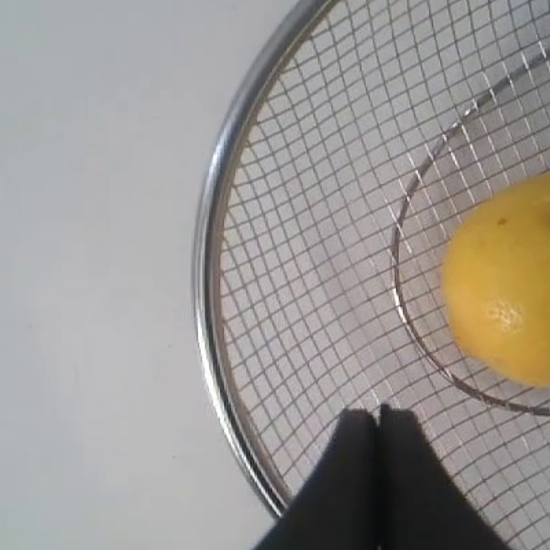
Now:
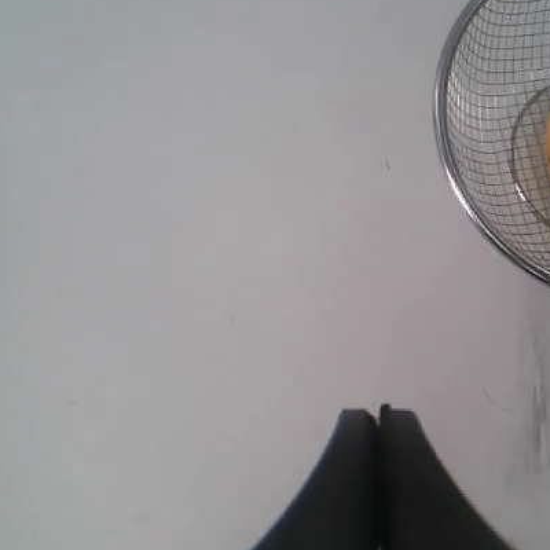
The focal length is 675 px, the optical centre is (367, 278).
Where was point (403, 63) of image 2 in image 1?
[180, 135]
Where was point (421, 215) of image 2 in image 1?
[278, 401]
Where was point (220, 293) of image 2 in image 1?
out of view
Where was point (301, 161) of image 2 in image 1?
[58, 362]
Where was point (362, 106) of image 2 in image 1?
[131, 237]
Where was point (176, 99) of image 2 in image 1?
out of view
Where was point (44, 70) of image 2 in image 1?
out of view
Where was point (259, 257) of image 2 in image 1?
[42, 536]
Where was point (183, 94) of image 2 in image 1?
out of view
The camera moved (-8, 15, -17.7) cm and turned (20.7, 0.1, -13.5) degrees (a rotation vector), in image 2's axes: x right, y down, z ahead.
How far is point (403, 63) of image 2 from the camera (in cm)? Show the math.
In image 1: (180, 135)
Lens distortion: small
With the camera's turn undone = (180, 135) rotated by (-20.7, -0.1, 13.5) degrees = (192, 340)
Parallax in y = 340 - 63 = 277 px
Pixels from centre = 340 - 278 = 62 px
Depth = (focal length * move down - pixels from centre * move ahead) / parallax = (675 * 15 - 62 * (-17.7)) / 277 = (10125 - (-1097.4)) / 277 = 11222.4 / 277 = 40.5 cm
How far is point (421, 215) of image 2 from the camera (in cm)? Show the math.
In image 1: (278, 401)
Lens distortion: small
With the camera's turn undone = (278, 401) rotated by (-20.7, -0.1, 13.5) degrees = (203, 651)
Parallax in y = 651 - 215 = 436 px
Pixels from centre = 651 - 278 = 373 px
Depth = (focal length * move down - pixels from centre * move ahead) / parallax = (675 * 15 - 373 * (-17.7)) / 436 = (10125 - (-6602.1)) / 436 = 16727.1 / 436 = 38.4 cm
